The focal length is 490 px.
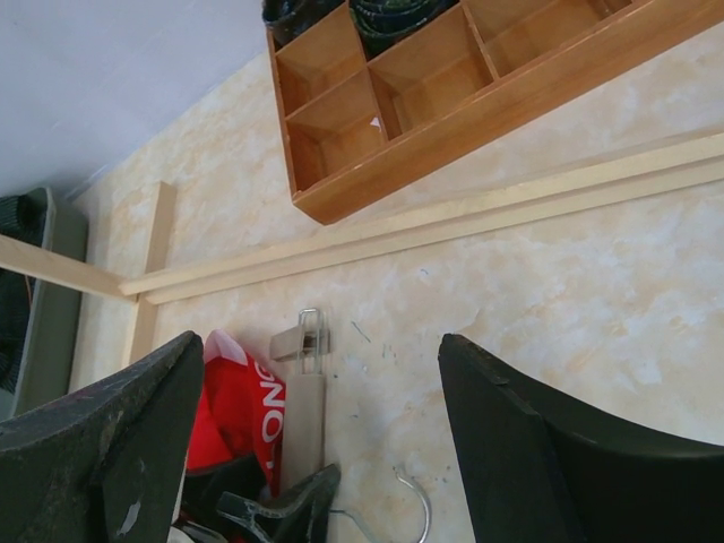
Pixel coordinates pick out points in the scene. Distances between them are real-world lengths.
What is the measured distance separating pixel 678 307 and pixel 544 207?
0.306ft

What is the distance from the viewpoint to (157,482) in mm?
105

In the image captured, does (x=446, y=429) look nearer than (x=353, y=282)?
Yes

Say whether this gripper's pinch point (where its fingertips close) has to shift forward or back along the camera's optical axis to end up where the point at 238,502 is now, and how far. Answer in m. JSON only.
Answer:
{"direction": "forward", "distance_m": 0.088}

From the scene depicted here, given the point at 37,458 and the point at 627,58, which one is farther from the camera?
the point at 627,58

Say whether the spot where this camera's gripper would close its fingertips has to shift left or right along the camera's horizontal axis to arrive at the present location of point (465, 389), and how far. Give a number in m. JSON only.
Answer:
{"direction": "right", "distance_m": 0.037}

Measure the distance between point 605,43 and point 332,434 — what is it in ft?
1.04

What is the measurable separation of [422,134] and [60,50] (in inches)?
16.99

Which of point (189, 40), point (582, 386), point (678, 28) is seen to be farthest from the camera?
point (189, 40)

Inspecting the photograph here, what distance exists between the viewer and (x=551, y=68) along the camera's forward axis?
0.31 meters

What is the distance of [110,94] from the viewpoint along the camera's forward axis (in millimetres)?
572

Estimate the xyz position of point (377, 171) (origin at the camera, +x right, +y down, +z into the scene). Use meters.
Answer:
(0.011, -0.075, 0.370)

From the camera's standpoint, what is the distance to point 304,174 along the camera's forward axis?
0.41 metres

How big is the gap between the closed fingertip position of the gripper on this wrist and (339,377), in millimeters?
229

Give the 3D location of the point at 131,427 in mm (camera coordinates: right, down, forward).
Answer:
(-44, 30, 90)

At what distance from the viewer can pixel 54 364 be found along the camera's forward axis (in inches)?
21.03

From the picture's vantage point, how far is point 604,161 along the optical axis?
10.97 inches

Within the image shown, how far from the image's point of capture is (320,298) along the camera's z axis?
1.322ft

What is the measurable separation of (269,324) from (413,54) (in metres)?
0.25

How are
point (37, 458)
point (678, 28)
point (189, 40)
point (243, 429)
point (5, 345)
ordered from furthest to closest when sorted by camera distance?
point (5, 345) > point (189, 40) > point (243, 429) > point (678, 28) > point (37, 458)

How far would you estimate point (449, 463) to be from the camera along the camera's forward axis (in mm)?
309

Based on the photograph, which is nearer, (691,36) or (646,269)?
(646,269)

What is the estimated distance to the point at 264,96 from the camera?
1.740ft

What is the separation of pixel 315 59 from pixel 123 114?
0.29 metres

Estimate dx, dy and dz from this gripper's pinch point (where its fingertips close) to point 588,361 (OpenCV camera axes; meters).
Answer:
(0.142, 0.031, 0.139)

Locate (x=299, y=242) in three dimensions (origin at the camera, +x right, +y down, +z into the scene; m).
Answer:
(-0.048, -0.022, 0.372)

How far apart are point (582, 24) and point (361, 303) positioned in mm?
258
